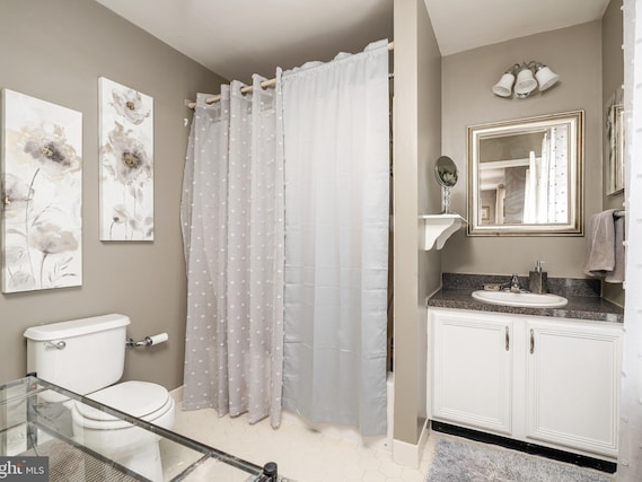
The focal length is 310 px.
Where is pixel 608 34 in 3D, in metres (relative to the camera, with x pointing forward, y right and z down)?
(1.82, 1.74, -1.24)

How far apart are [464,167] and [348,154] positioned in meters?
1.06

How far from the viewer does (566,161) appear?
6.76 feet

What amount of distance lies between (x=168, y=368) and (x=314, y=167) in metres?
1.77

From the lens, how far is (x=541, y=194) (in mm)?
2122

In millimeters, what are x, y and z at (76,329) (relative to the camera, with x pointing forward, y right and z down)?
(1623, -1231, 444)

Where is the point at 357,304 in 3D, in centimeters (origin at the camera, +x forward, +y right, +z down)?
(181, 21, 37)

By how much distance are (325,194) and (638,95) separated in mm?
1357

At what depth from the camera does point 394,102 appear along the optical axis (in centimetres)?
168

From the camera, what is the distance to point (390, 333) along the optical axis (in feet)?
6.28

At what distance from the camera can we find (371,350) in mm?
1730

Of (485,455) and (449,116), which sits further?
(449,116)

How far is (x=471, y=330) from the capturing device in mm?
1786

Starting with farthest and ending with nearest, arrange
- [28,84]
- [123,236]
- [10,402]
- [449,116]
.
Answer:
[449,116] → [123,236] → [28,84] → [10,402]

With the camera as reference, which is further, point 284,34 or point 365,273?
point 284,34

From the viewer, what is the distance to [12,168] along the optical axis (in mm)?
1526

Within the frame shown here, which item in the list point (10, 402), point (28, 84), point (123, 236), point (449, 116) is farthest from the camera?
point (449, 116)

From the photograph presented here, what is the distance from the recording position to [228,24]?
2.04 m

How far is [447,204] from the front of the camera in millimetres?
1937

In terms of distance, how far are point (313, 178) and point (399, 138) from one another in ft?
1.86

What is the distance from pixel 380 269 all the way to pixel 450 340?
630mm

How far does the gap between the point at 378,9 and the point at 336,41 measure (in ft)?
1.35
